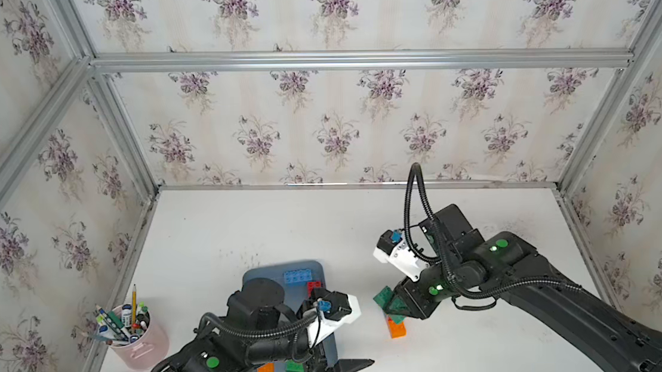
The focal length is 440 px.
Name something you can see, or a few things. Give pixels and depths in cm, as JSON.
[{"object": "pen cup with pens", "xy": [135, 337], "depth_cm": 82.1}]
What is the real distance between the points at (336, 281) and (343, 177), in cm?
35.2
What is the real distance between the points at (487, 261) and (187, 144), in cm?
90.5
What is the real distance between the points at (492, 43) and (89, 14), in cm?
86.0
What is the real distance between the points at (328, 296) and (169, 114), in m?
0.716
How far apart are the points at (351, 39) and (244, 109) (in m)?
0.324
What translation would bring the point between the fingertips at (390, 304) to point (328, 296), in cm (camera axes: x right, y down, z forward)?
-10.8, -3.3, -11.9
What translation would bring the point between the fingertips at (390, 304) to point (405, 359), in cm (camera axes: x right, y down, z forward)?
4.6, 14.0, 13.2
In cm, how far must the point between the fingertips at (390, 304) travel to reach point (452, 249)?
21.2
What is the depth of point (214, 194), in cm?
124.5
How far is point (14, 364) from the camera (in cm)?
76.6
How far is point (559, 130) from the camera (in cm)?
114.9
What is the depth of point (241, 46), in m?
0.981
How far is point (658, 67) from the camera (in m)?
0.931
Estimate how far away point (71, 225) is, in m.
0.933
